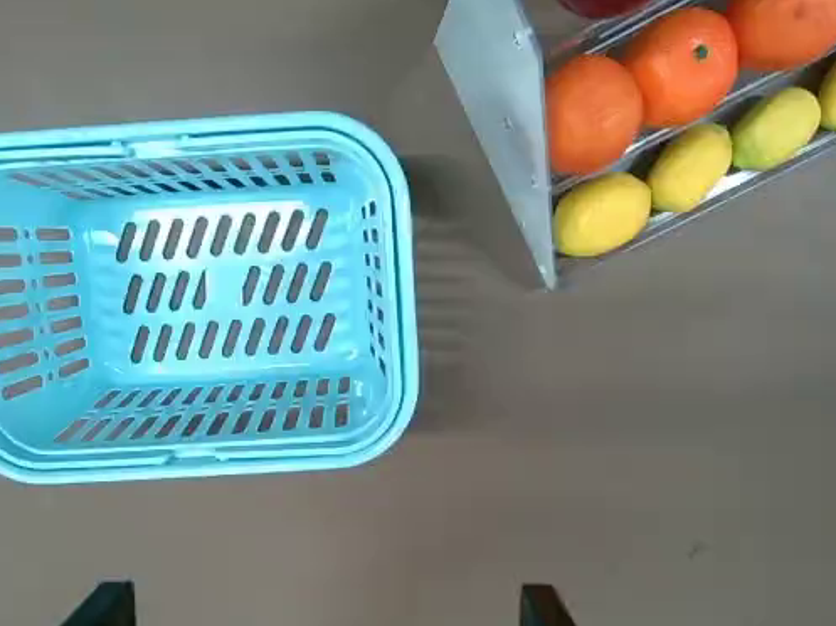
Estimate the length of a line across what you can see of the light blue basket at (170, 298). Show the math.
Actual size ≈ 23.0 cm
Edge pixels: (156, 123), (176, 474)
Apparent size = √((176 - 156)² + (474 - 123)²) = 352 px
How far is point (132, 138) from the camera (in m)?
0.409
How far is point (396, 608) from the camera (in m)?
0.668
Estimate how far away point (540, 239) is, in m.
0.539
